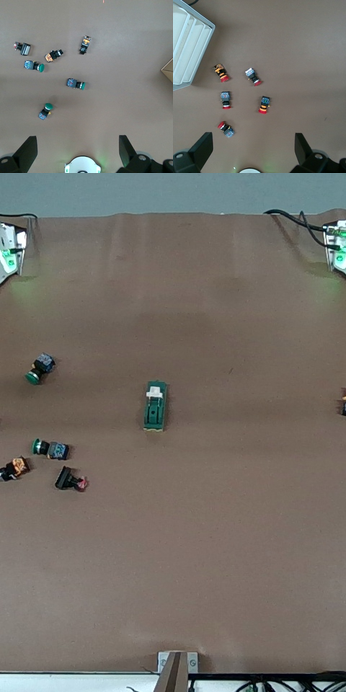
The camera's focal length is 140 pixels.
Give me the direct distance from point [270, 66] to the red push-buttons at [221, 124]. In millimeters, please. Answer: About 353 mm apart.
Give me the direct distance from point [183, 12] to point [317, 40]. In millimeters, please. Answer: About 501 mm apart.
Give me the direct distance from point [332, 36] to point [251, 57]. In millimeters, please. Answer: About 357 mm apart.
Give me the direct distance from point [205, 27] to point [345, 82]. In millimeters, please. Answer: About 638 mm apart.
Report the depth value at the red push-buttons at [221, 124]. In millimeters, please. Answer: Estimated at 653 mm.
